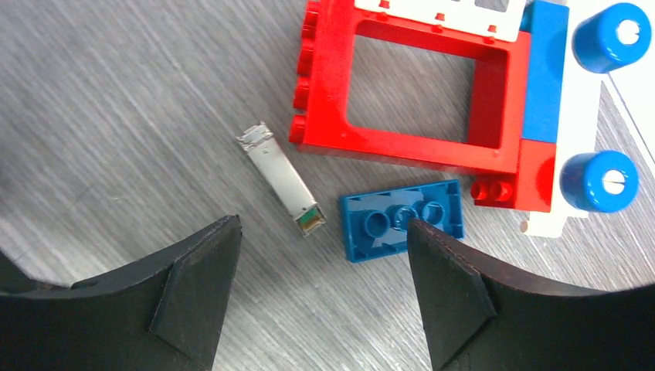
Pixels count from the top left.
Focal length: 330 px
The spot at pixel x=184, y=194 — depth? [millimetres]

Around 146 mm

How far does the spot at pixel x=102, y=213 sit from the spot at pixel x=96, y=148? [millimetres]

Around 27 mm

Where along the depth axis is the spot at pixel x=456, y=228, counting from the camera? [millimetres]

Around 175 mm

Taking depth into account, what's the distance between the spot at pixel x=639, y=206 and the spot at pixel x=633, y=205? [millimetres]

Around 5 mm

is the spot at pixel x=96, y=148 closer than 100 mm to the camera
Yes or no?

No

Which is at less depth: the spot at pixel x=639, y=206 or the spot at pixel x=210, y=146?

The spot at pixel x=210, y=146

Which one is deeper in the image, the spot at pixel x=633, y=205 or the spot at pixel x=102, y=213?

The spot at pixel x=633, y=205

